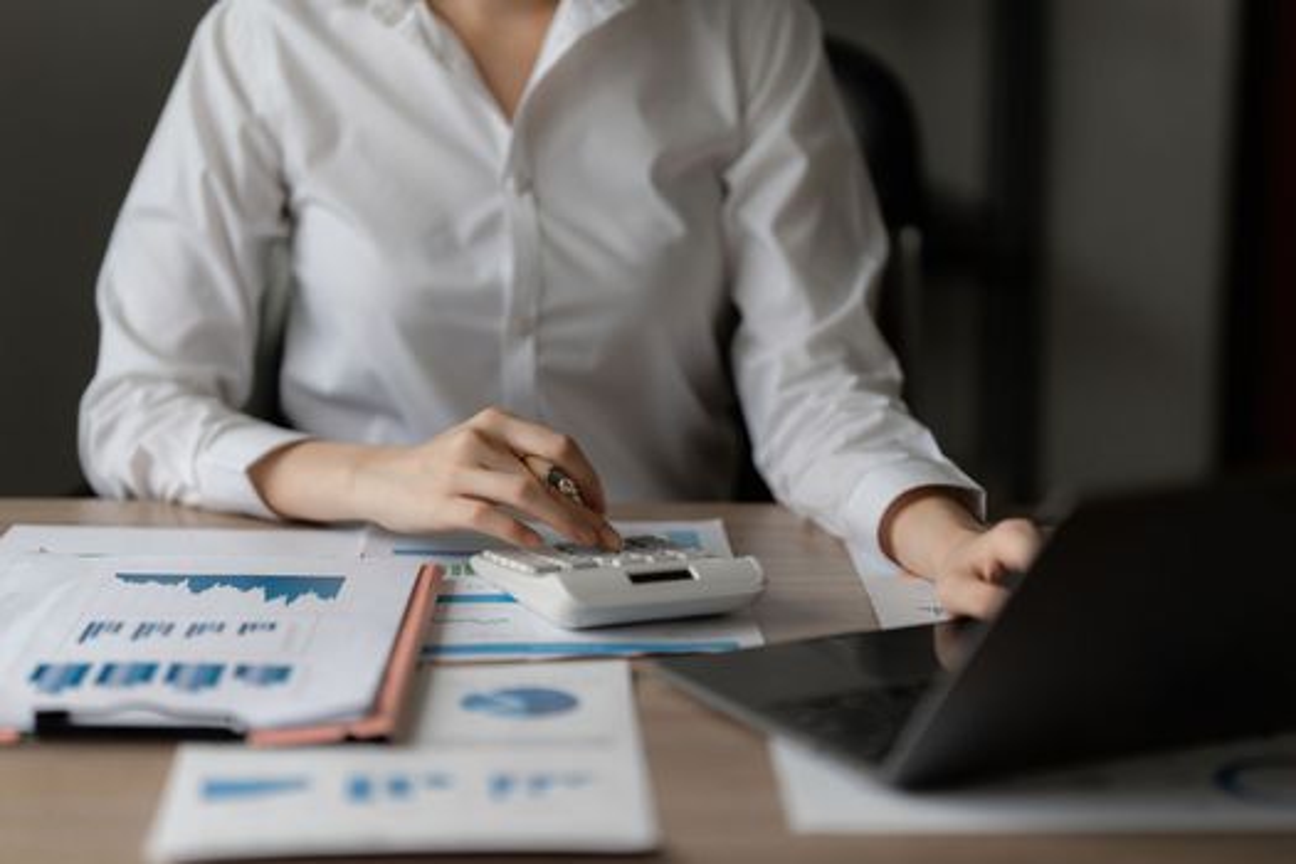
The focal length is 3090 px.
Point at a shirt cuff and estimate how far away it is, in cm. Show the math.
Location: (887, 494)
Edges: (847, 539), (954, 467)
Size in the image = √((954 − 847)² + (539 − 467)²) = 129 px
Real size ≈ 8.0 cm
Depth = focal length × real size ÷ size in the image = 3090 × 8.0 ÷ 129 = 191.6 cm
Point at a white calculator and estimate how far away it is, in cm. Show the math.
Location: (620, 581)
Edges: (475, 571), (764, 583)
Size in the image = √((764 − 475)² + (583 − 571)²) = 289 px
Real size ≈ 16.1 cm
Depth = focal length × real size ÷ size in the image = 3090 × 16.1 ÷ 289 = 172.1 cm
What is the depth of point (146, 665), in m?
1.588
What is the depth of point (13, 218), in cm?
258.9
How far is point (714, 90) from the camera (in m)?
2.256
